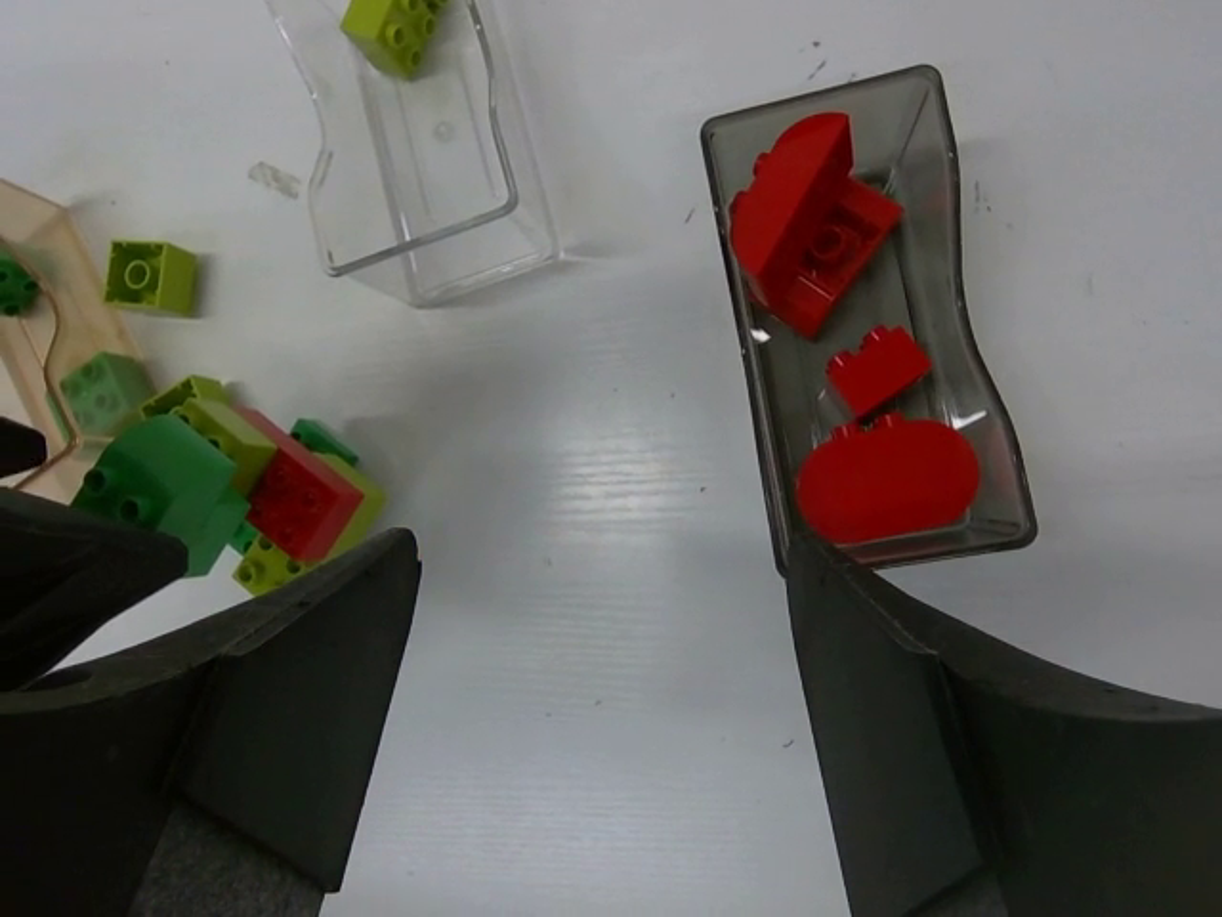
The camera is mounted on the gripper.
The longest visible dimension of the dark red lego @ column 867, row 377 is 3.2 centimetres.
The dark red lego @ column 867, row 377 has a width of 2.1 centimetres.
